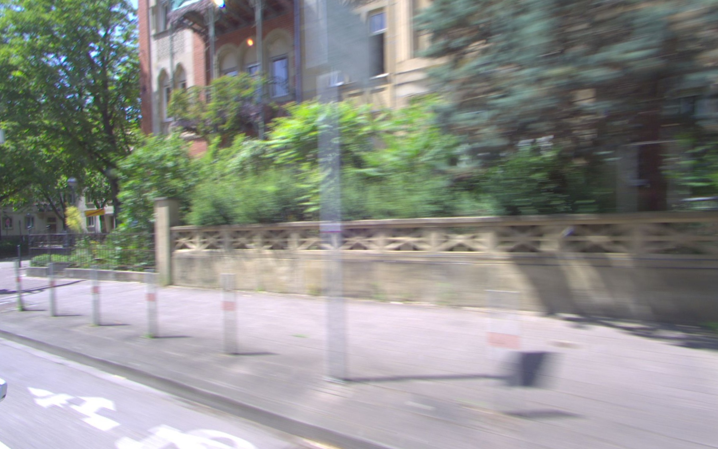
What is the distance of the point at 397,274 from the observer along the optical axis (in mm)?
6728

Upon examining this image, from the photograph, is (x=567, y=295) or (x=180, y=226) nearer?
(x=567, y=295)

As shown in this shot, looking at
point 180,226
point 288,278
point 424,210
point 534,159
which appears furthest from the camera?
point 180,226

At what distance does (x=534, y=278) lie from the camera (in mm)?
5781

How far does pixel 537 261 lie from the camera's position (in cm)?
577

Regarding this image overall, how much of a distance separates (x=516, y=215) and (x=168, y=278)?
784 centimetres

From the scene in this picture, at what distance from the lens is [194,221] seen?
903cm

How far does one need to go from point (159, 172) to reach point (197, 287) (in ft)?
10.3

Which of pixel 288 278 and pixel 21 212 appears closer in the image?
pixel 288 278

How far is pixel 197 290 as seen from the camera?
8.53m

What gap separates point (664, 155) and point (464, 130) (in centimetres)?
294

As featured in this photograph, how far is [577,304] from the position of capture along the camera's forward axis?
5.53 m

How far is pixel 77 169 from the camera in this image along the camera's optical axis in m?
33.8

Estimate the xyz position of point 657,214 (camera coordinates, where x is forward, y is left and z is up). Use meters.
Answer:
(5.11, -3.84, 0.11)

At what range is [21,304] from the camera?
311 inches

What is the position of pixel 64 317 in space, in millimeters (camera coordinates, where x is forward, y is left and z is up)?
(6496, 4965, -1506)

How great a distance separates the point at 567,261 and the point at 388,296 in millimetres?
2820

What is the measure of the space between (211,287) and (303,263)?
8.47 feet

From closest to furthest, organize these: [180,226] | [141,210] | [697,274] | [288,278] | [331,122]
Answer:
1. [331,122]
2. [697,274]
3. [288,278]
4. [180,226]
5. [141,210]

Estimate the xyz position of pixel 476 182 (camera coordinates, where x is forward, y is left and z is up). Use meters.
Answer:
(8.85, -2.63, 0.91)

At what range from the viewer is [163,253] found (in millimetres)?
9398

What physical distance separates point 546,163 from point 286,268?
20.2 ft

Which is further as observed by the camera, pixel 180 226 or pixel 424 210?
pixel 180 226
